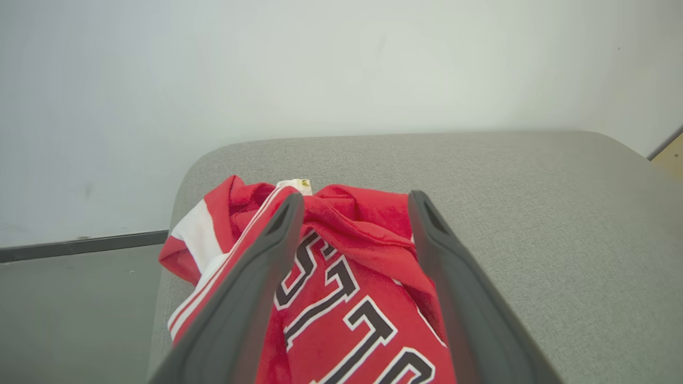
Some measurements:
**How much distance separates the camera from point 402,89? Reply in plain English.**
Around 43.2 centimeters.

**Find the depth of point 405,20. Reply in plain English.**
Close to 34.7 centimeters.

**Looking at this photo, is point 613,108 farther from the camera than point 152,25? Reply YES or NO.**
YES

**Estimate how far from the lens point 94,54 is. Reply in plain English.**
Approximately 31.9 centimeters.

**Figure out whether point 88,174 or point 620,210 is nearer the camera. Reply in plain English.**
Point 620,210 is the nearer one.

